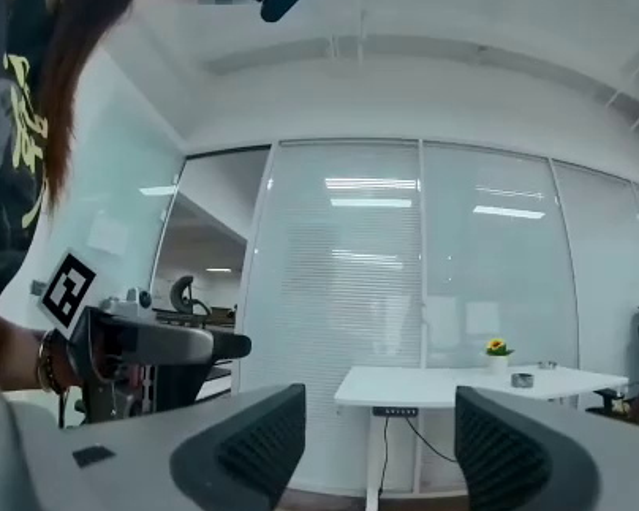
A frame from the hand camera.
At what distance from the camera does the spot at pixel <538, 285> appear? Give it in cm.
I'd say 109.1 cm.

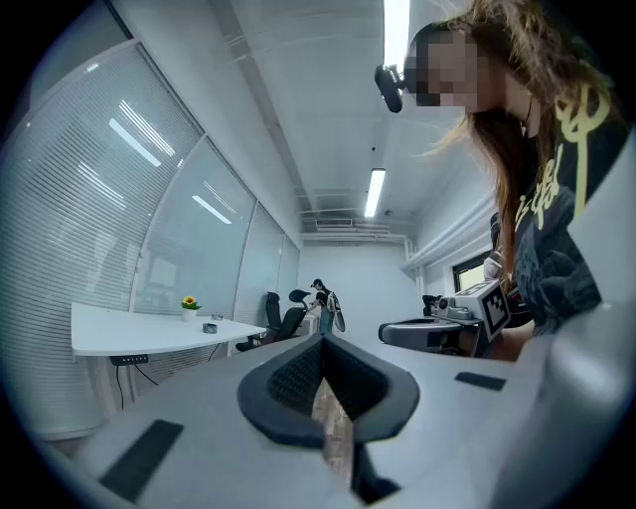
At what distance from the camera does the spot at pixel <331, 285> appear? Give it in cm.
I'd say 377.5 cm.

